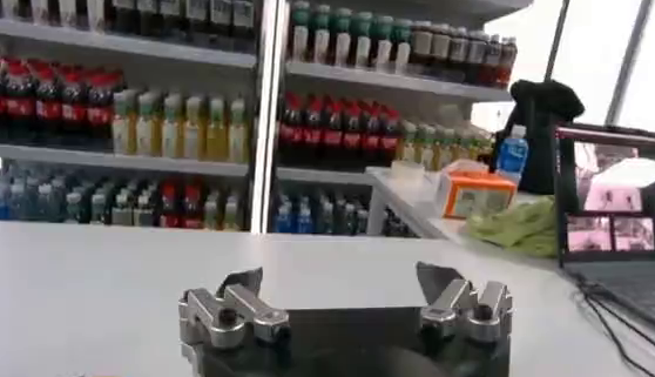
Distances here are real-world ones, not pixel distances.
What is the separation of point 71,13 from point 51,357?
3.926 feet

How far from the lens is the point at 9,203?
123.4cm

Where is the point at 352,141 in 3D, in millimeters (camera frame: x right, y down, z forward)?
(91, -167, 1391)

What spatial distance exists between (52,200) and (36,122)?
247 mm

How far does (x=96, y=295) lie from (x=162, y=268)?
83mm

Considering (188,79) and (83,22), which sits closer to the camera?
(83,22)

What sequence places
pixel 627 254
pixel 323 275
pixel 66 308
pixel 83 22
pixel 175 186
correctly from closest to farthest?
pixel 66 308 < pixel 323 275 < pixel 627 254 < pixel 83 22 < pixel 175 186

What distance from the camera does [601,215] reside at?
2.204 ft

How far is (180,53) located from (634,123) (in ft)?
7.734

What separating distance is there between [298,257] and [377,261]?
12.0 cm

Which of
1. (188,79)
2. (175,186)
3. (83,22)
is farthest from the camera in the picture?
(188,79)

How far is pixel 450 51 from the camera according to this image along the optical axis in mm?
1400

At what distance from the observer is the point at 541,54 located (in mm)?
1897

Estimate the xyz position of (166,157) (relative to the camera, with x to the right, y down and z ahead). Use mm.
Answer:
(-532, -100, 1288)

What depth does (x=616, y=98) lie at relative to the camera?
217.0 centimetres

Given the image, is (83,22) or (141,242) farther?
(83,22)

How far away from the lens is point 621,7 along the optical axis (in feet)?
6.754

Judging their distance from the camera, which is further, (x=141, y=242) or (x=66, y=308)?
(x=141, y=242)

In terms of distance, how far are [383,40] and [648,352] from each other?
1.164m

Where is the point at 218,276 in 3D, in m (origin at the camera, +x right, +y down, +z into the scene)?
(-0.134, 0.109, 0.481)

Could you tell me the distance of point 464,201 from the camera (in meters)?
0.833

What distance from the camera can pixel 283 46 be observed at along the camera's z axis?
1164 millimetres

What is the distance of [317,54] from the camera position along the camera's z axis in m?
1.327
